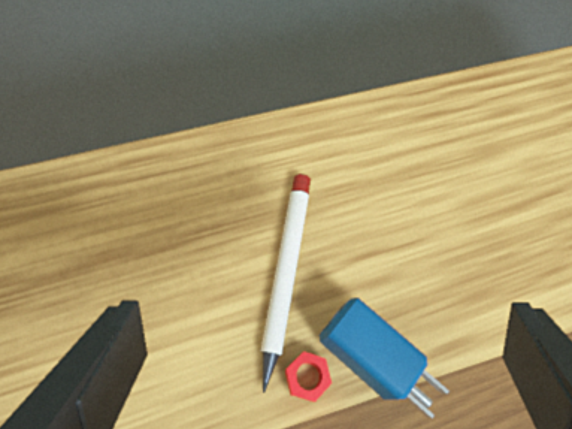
What's the distance to the nut @ (321, 371) from the camera position, in centimeters?
23.2 cm from the camera.
From where the camera is, is the charger @ (378, 355) the more distant one compared to the point at (420, 39)? True or false?
false
How far from the camera would you say the pen @ (284, 277) is, in centimeters?
The pen @ (284, 277) sits about 24.6 cm away.
What's the camera's distance to the point at (12, 320), in centimeters?
Estimated at 23.8 cm.
From the camera's viewpoint, is the point at (103, 121) closer in than the point at (465, 363)? True or false?
false
How far apart, point to point, are the charger @ (378, 355) and the pen @ (284, 277), in centimeters?
They're about 5.9 cm apart.
Which is the more faraway one, the point at (175, 419) or the point at (3, 135)?
It would be the point at (3, 135).
What is the depth value of the point at (42, 66), in centimeters?
It's roughly 120.5 cm from the lens.
